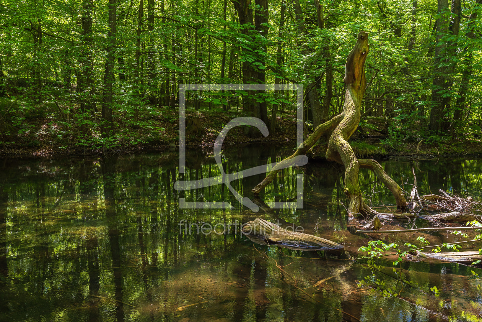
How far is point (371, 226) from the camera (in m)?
5.727
